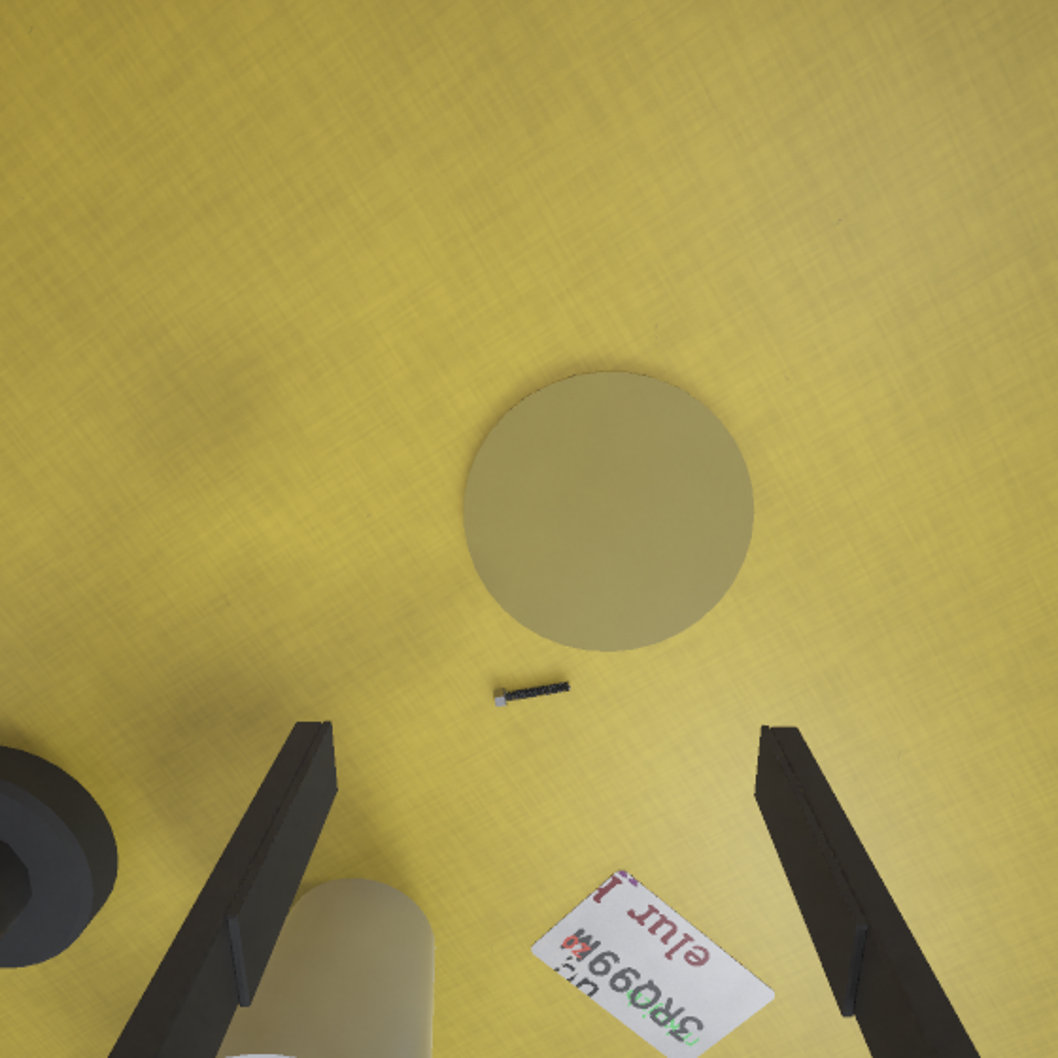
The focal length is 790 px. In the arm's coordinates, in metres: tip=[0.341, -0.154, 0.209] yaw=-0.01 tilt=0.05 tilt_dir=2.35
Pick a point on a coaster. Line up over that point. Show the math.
Coaster: at (609, 511)
Spot straight below the gripper: (561, 511)
Gap right in the image ≈ 0.016 m
Gap up in the image ≈ 0.000 m
Image right, in the arm's axes = (cos(yaw), sin(yaw)) = (cos(-0.01), sin(-0.01)) = (1.000, -0.010)
Image up, in the arm's axes = (-sin(yaw), cos(yaw)) = (0.010, 1.000)
Move = gap right × image right + gap up × image up = 0.016 × (1.000, -0.010) + 0.000 × (0.010, 1.000) = (0.016, 0.000) m
New position = tip + move = (0.341, -0.154) + (0.016, 0.000) = (0.357, -0.154) m
Length of the move = √(0.016² + 0.000²) = 0.016 m
Lined up before the move (within 0.02 m)? 0.016 < 0.02, so yes
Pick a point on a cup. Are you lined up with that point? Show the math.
Cup: at (342, 979)
Spot straight below the gripper: (561, 511)
Gap right in the image ≈ -0.069 m
Gap up in the image ≈ -0.146 m
Image right, in the arm's axes = (cos(yaw), sin(yaw)) = (cos(-0.01), sin(-0.01)) = (1.000, -0.010)
Image up, in the arm's axes = (-sin(yaw), cos(yaw)) = (0.010, 1.000)
Move = gap right × image right + gap up × image up = -0.069 × (1.000, -0.010) + (-0.146) × (0.010, 1.000) = (-0.070, -0.145) m
New position = tip + move = (0.341, -0.154) + (-0.070, -0.145) = (0.271, -0.299) m
Length of the move = √((-0.070)² + (-0.145)²) = 0.161 m
Lined up (within 0.02 m)? 0.161 ≥ 0.02, so no
